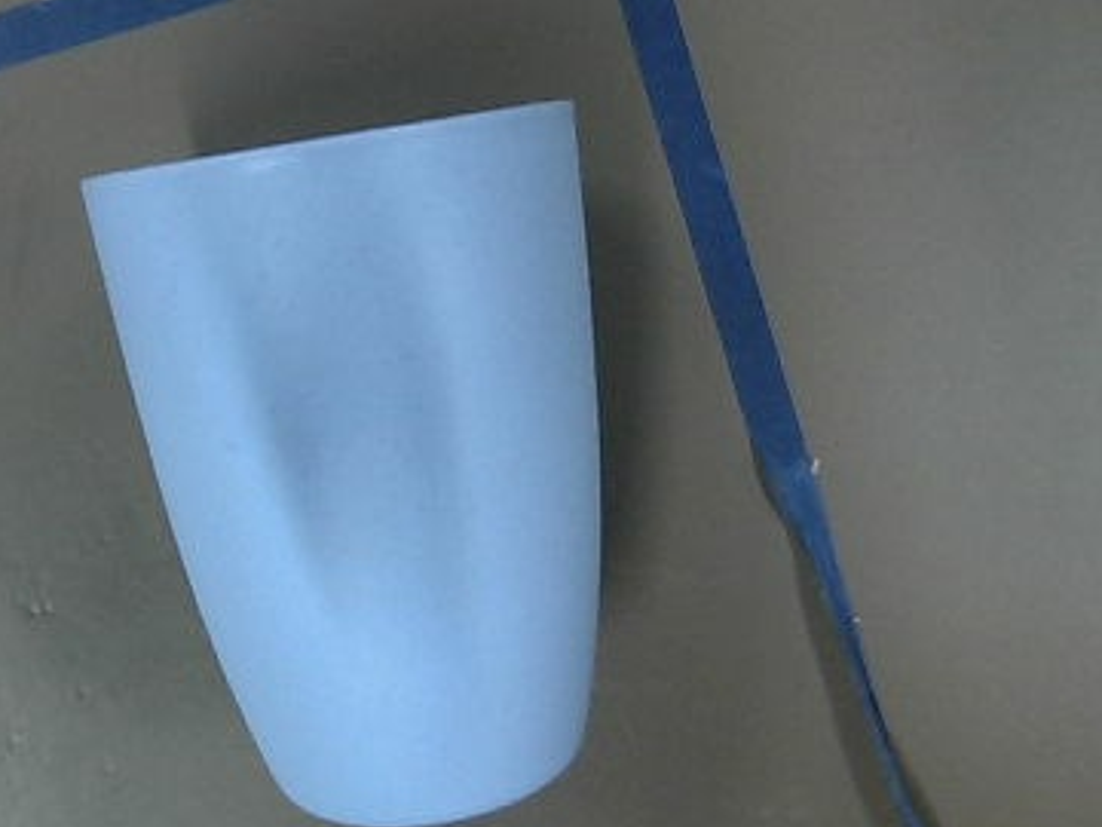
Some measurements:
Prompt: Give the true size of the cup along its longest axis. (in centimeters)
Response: ~10.3 cm

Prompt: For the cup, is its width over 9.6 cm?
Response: nope

